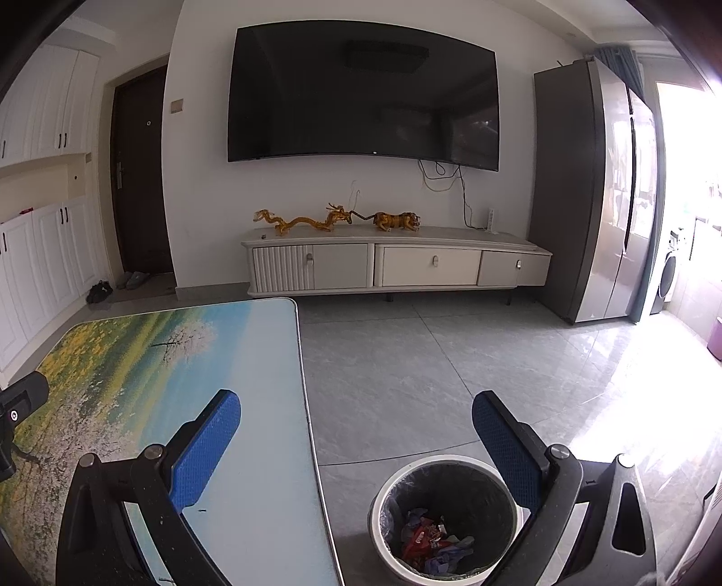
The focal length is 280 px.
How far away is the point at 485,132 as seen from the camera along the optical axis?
1.262 m

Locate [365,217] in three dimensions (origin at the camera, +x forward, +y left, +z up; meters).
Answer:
(1.460, -0.048, 0.529)

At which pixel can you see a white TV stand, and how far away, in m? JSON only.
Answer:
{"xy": [397, 266], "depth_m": 1.374}

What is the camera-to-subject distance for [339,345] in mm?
1193

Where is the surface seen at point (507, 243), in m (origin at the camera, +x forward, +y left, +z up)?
(1.426, -0.892, 0.420)

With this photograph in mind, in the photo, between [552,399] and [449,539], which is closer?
[449,539]

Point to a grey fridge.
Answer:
[596, 194]

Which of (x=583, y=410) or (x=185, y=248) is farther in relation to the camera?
(x=185, y=248)

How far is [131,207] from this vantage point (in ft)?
5.602

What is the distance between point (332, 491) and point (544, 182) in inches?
81.34

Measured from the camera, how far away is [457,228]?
159.6cm

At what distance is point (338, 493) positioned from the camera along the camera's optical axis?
60.0cm

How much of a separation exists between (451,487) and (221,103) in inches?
73.90

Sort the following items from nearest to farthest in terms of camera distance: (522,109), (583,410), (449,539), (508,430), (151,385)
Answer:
(508,430)
(151,385)
(449,539)
(583,410)
(522,109)

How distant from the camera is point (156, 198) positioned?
1.715 m

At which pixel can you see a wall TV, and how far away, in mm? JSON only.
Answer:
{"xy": [361, 95], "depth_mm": 1122}

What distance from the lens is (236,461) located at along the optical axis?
0.215m

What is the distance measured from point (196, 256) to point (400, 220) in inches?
48.13

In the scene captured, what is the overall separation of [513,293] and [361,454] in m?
1.579

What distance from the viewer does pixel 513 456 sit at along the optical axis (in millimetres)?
70

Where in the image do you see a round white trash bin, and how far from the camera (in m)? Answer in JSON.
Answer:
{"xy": [445, 519], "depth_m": 0.453}
